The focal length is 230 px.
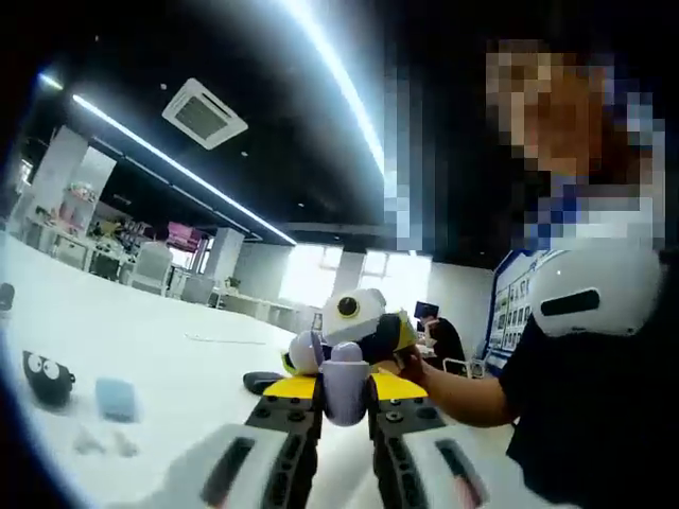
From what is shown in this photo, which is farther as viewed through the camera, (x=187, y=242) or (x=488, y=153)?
(x=187, y=242)

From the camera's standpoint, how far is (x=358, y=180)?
2926mm

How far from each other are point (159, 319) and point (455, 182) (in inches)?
131.89

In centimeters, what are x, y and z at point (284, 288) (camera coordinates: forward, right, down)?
(559.3, -151.4, 51.0)

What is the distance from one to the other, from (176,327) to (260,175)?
3209mm

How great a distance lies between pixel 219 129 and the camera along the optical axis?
1857mm

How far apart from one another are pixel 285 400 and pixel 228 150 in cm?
336.4

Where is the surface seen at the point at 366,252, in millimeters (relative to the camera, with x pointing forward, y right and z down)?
(5473, 561, -399)

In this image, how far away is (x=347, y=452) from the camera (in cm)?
20.6

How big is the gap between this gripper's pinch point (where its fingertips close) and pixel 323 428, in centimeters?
22.2

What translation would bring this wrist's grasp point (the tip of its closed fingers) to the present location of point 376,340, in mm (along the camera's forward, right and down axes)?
(109, 38, 28)

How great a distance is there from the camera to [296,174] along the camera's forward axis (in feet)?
9.80

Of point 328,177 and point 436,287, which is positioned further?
point 436,287

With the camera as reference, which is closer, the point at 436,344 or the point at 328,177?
the point at 436,344

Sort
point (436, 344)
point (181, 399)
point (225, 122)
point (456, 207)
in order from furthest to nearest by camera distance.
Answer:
point (456, 207) > point (436, 344) > point (225, 122) > point (181, 399)

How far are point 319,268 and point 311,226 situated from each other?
1.27 m

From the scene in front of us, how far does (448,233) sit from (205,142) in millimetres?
4373

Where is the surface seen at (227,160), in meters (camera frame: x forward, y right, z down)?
(2.747, -1.751, -1.636)

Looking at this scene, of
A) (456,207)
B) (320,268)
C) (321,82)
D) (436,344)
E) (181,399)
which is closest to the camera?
(181,399)

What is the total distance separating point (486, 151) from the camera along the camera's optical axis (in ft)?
6.40

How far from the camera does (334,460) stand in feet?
0.60

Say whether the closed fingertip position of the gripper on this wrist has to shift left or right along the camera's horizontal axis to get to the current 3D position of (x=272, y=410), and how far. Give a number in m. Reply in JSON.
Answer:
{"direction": "left", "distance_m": 0.024}

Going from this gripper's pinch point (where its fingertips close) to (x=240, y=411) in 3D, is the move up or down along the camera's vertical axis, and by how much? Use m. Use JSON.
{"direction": "down", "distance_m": 0.145}

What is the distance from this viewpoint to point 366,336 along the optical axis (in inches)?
9.53

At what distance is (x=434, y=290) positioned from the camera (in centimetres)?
458.0

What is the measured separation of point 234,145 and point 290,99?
3.972 feet

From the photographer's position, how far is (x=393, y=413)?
6.8cm
